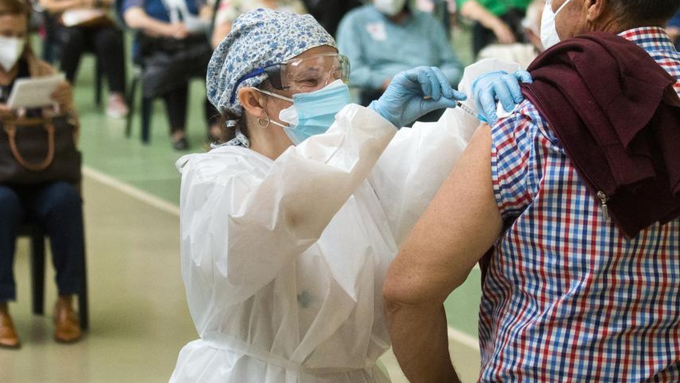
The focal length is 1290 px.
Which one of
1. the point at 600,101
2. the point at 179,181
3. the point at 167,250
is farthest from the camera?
the point at 179,181

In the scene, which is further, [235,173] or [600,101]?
[235,173]

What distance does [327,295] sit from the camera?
196 centimetres

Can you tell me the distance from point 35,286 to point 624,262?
149 inches

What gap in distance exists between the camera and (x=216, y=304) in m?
1.99

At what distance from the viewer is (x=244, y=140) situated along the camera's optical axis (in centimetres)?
216

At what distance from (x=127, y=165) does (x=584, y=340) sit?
6.49 meters

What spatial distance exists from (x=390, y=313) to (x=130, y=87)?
8.70 m

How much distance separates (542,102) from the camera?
158cm

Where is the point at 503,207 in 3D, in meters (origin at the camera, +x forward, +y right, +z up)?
(1.62, 0.20, -0.02)

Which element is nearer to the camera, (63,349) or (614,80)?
(614,80)

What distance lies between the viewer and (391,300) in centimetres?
175

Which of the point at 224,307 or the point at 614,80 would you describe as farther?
the point at 224,307

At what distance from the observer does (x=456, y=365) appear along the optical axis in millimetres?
4273

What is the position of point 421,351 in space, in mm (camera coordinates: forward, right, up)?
(1800, 113, -222)

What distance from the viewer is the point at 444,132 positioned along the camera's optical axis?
2.07m

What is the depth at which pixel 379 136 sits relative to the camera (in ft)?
6.07

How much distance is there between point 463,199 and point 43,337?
11.4 feet

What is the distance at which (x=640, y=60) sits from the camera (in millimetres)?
1580

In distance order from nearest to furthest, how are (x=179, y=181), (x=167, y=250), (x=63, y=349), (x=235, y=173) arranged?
(x=235, y=173)
(x=63, y=349)
(x=167, y=250)
(x=179, y=181)

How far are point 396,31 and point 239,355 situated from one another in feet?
17.3

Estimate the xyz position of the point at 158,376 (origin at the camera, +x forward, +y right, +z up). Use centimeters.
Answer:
(436, -61, -63)

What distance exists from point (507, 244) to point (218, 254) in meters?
0.45
